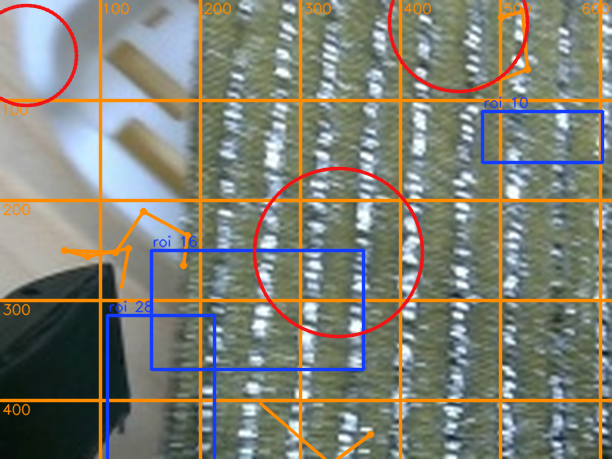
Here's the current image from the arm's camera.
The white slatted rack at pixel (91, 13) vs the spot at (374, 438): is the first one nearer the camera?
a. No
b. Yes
a
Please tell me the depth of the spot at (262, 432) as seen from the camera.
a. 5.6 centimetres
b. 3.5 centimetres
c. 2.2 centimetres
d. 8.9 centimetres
d
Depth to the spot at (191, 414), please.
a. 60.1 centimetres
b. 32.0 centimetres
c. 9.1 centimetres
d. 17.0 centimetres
c
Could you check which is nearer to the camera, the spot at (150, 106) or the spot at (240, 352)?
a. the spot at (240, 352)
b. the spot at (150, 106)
a
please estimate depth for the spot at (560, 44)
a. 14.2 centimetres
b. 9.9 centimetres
b
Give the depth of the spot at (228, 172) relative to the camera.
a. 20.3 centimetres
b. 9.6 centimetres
b
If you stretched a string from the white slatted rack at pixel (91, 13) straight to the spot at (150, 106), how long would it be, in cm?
1.6 centimetres.
